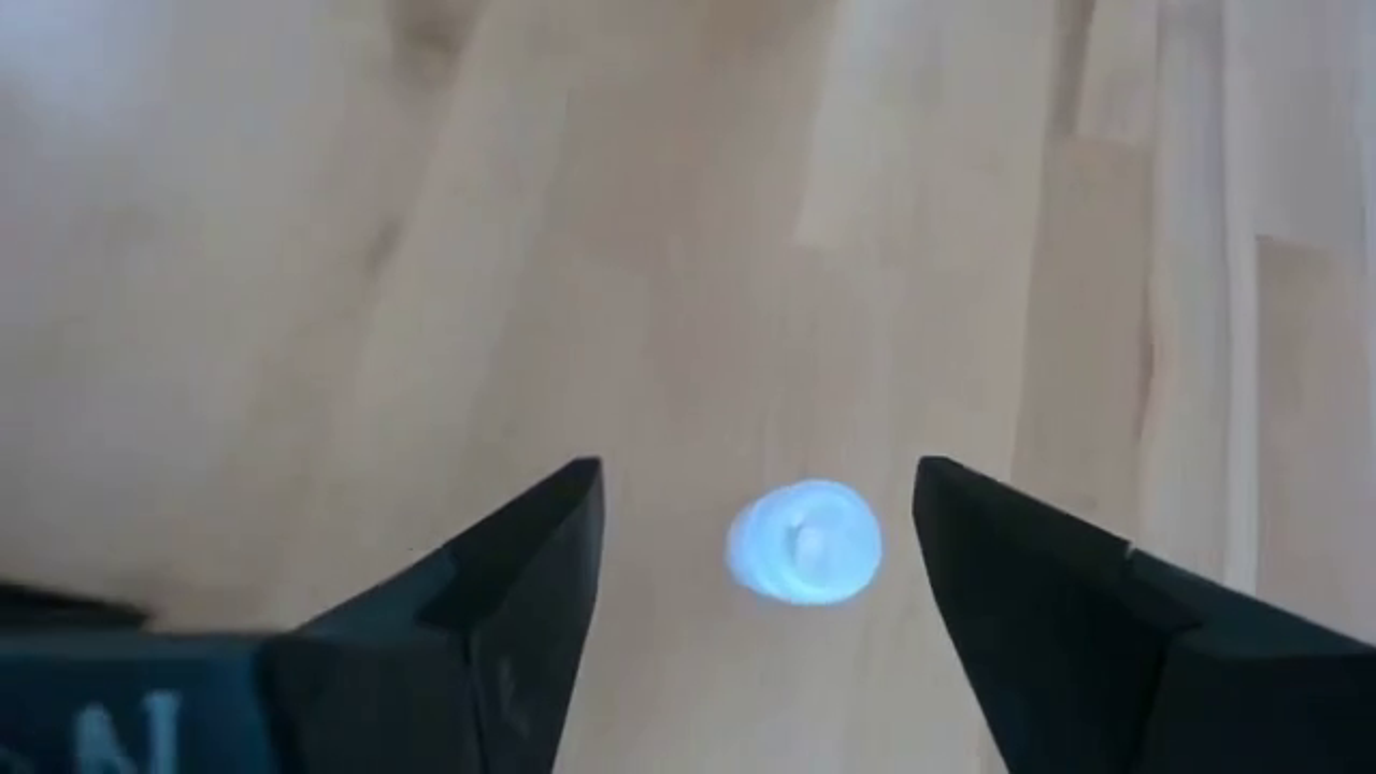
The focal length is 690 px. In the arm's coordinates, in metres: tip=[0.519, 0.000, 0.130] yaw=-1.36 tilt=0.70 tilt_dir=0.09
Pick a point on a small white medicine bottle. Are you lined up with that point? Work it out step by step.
Small white medicine bottle: pixel (803, 545)
Where the gripper would land if it went straight down: (678, 559)
Offset right in the image ≈ 0.026 m
Offset up in the image ≈ -0.001 m
Image right, in the arm's axes = (cos(yaw), sin(yaw)) = (cos(-1.36), sin(-1.36)) = (0.209, -0.978)
Image up, in the arm's axes = (-sin(yaw), cos(yaw)) = (0.978, 0.209)
Move = offset right · image right + offset up · image up = 0.026 · (0.209, -0.978) + (-0.001) · (0.978, 0.209) = (0.004, -0.026) m
New position = tip + move = (0.519, 0.000) + (0.004, -0.026) = (0.523, -0.026) m
Length of the move = √(0.004² + (-0.026)²) = 0.026 m
Lined up (within 0.02 m)? 0.026 ≥ 0.02, so no
